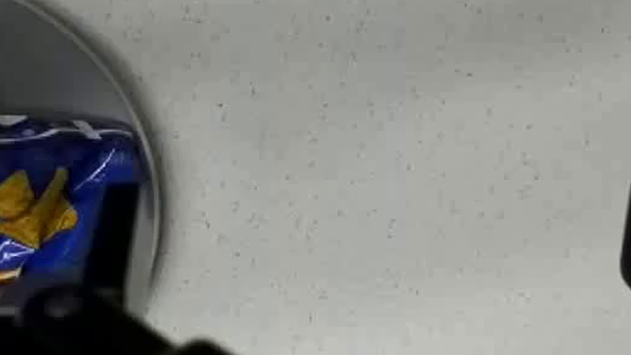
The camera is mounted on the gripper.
I want to know how far the point at 140,15 is from the point at 312,102.
(A) 6.9 cm (B) 10.4 cm
(B)

I want to know how far the point at 343,338 is from the point at 352,184.
(A) 10.1 cm (B) 21.6 cm
(A)

I want to know how far the point at 91,170 is from the point at 528,274.
(A) 46.2 cm (B) 28.7 cm (C) 17.8 cm (D) 74.4 cm
(B)

The point at 140,15 vs the point at 352,184, which is nearer the lens?
(A) the point at 140,15 (B) the point at 352,184
(A)

What's the range from the camera to the point at 343,338?
(A) 161.0 cm (B) 93.8 cm (C) 54.6 cm
(C)

Depth-wise, which is further back, the point at 312,102 or the point at 91,170?
(A) the point at 312,102 (B) the point at 91,170
(A)

